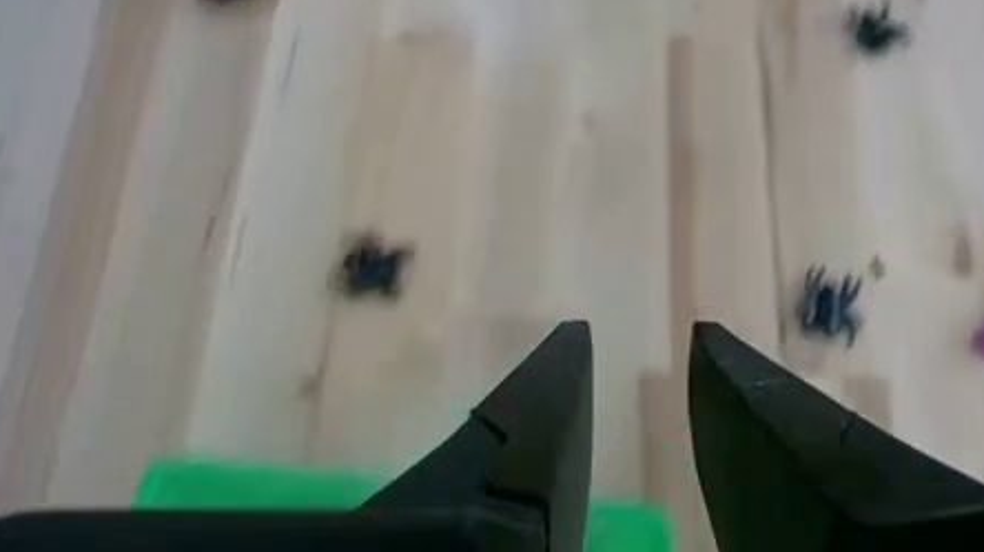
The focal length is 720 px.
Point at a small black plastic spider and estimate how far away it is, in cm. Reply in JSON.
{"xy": [829, 315], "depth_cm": 28.8}
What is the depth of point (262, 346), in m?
0.269
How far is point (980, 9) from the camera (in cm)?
34.9
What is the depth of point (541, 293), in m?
0.284
